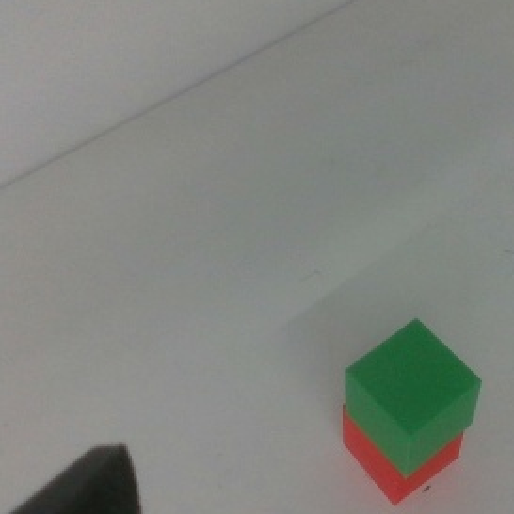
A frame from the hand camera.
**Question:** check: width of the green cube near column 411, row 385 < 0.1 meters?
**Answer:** Yes.

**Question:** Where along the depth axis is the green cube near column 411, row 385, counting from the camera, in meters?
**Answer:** 0.424 meters.

